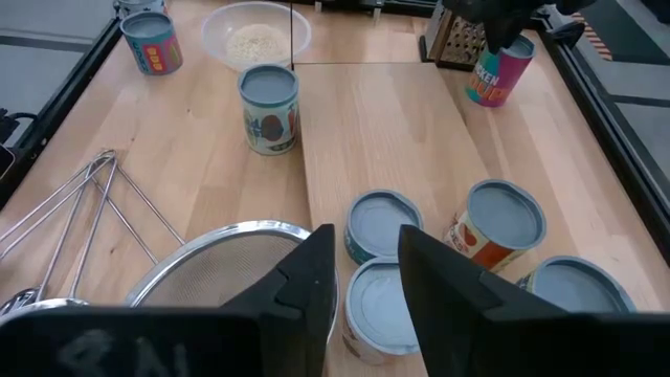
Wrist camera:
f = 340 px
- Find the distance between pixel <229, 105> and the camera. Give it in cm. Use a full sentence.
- Looking through the camera, pixel <229, 105> is about 45.9 cm away.
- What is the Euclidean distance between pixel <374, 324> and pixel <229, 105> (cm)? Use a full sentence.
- Pixel <374, 324> and pixel <229, 105> are 35.2 cm apart.
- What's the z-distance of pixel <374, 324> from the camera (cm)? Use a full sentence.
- The distance between the lens and pixel <374, 324> is 22.5 cm.
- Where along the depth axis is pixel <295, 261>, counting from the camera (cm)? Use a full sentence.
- Measured from the camera, pixel <295, 261> is 7.7 cm away.
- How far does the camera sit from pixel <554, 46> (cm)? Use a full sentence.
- Pixel <554, 46> appears at a camera distance of 59.4 cm.
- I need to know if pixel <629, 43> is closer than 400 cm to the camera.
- Yes
